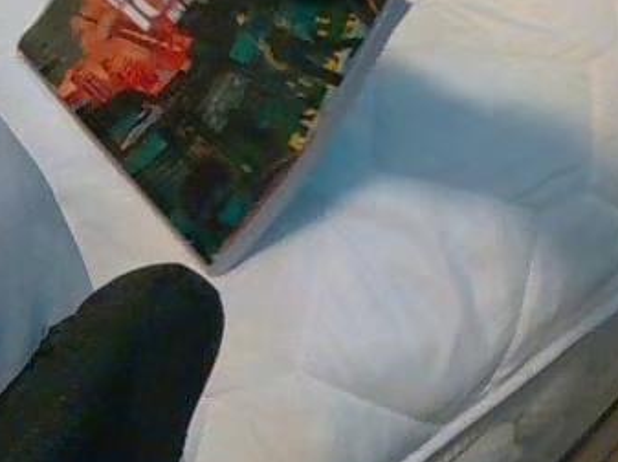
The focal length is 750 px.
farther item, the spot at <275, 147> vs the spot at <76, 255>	spot at <275, 147>
